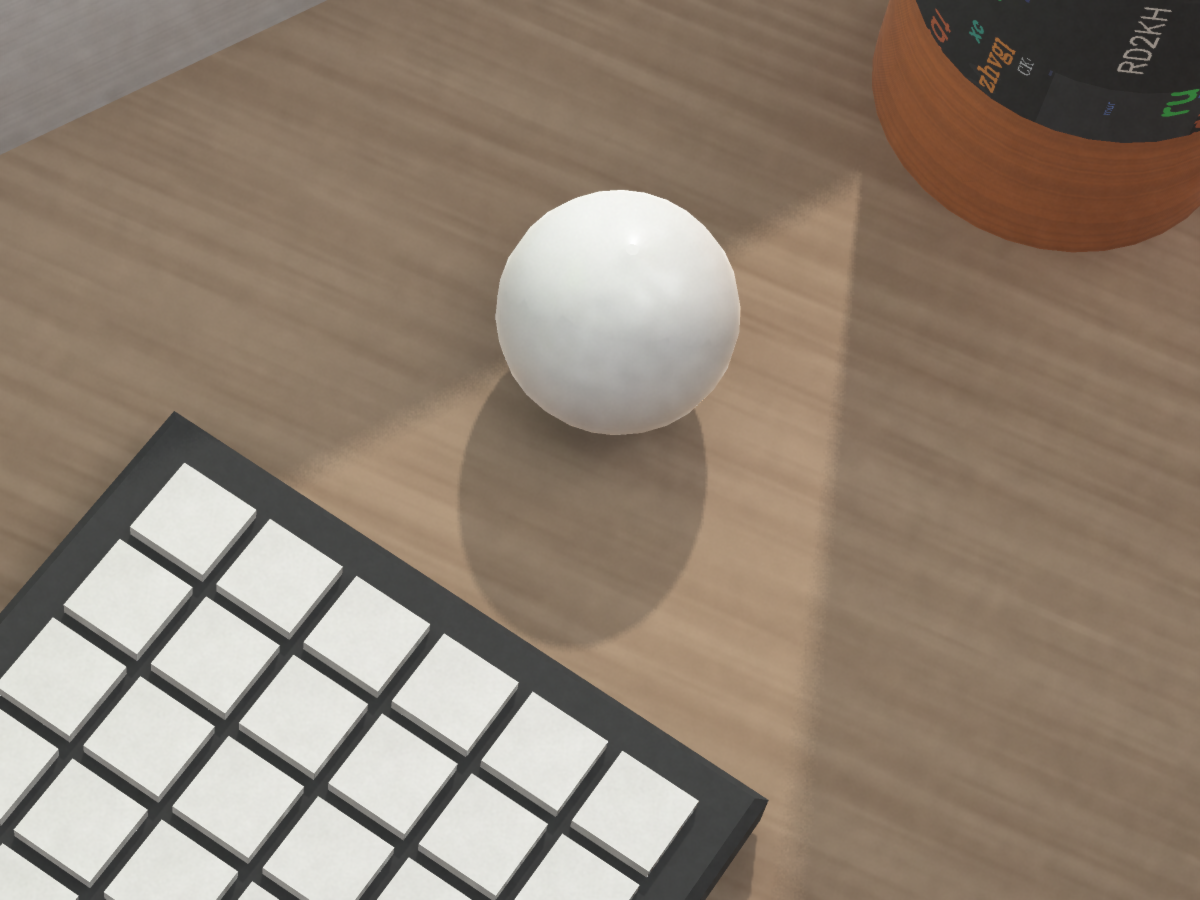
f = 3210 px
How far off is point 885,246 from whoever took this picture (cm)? 63.7 cm from the camera.
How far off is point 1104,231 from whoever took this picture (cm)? 63.5 cm from the camera.
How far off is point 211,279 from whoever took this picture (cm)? 61.6 cm from the camera.
